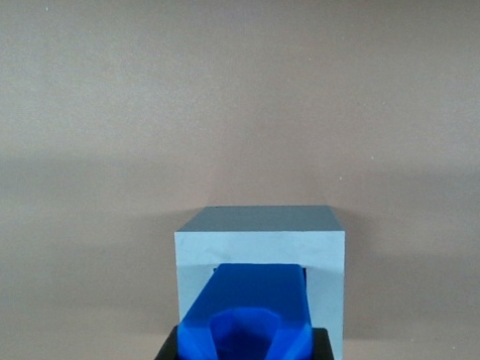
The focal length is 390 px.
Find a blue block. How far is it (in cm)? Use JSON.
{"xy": [245, 335], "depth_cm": 14.3}
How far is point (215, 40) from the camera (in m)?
0.26
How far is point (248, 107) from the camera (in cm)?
26.9
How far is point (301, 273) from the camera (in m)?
0.19
